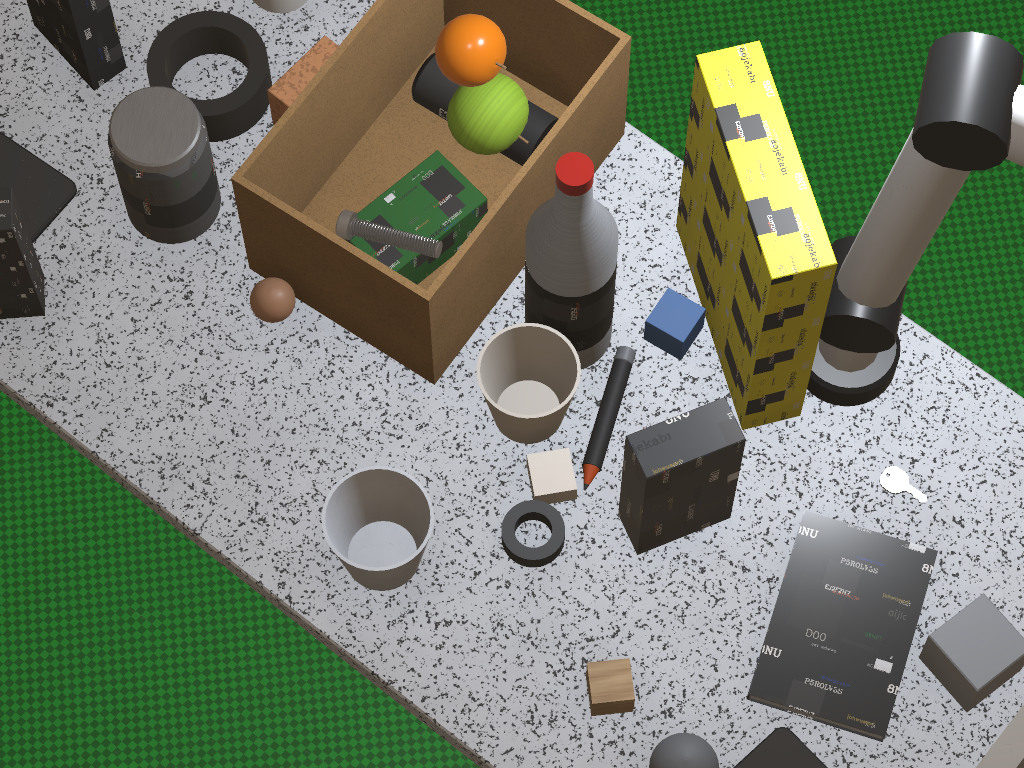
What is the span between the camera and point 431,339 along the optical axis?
2.274 metres

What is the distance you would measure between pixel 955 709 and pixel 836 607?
128 mm

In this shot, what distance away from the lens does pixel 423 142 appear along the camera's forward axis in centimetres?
245.4

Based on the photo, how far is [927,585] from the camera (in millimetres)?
2270

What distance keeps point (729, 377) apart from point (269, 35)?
0.542 metres

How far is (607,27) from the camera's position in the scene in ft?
7.573

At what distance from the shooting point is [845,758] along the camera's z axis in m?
2.226

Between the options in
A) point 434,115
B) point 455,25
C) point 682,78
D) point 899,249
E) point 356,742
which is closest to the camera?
point 899,249

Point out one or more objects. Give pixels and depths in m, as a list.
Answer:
- book [842, 626]: 2.256 m
- block [552, 476]: 2.301 m

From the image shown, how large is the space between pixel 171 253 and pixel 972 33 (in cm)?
80.9

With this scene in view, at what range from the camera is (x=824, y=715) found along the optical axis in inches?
87.59

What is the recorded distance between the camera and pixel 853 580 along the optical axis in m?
2.272

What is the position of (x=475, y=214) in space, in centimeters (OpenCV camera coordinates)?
(-3.2, -14.8, 237.4)

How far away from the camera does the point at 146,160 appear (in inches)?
89.96

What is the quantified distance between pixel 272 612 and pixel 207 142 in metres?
1.052

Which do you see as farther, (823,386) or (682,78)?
(682,78)

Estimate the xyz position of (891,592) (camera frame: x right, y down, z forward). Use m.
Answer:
(0.317, 0.174, 2.267)

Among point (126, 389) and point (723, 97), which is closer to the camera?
point (723, 97)
